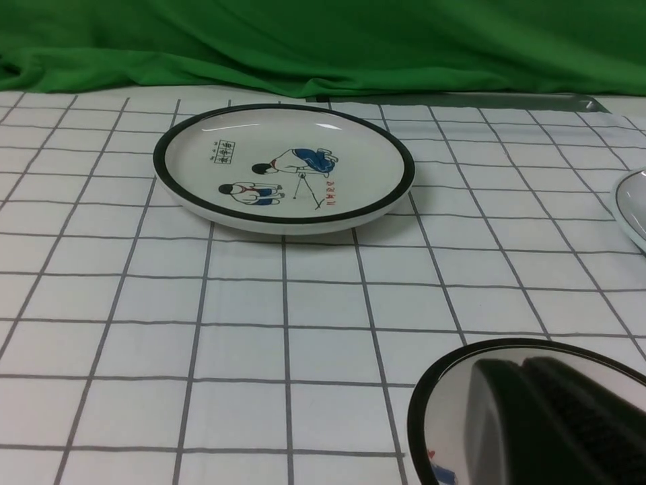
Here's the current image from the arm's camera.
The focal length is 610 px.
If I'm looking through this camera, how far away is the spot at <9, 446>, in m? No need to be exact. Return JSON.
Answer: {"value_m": 0.25}
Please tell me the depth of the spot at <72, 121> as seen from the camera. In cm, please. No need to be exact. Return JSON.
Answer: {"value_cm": 52}
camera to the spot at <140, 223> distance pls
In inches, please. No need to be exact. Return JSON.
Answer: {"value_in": 16}
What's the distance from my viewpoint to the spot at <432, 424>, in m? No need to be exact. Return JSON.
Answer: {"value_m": 0.22}
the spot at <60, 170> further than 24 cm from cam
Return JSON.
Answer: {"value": true}
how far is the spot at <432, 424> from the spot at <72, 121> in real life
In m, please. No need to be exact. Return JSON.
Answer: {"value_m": 0.42}
